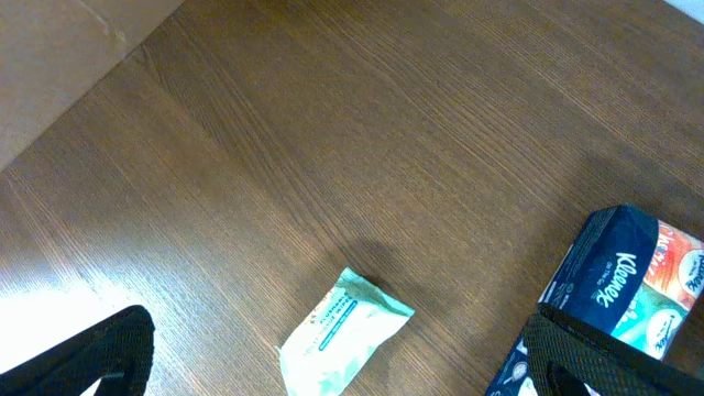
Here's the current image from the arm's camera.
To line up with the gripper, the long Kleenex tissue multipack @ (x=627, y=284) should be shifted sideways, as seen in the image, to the left.
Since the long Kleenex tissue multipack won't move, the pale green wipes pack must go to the right in the image to meet it.
